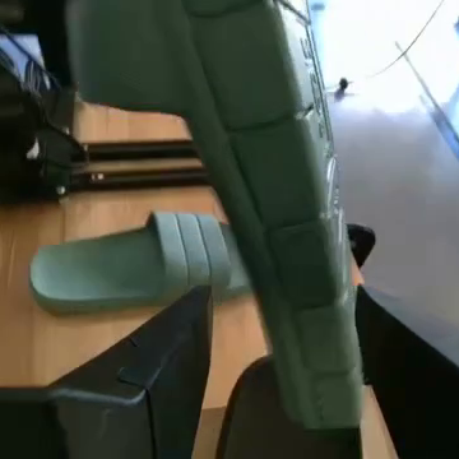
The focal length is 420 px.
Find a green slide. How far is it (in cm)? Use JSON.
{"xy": [133, 268], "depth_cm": 46.8}
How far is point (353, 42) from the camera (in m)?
2.880
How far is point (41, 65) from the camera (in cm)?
54.9
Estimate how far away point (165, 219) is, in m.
0.460
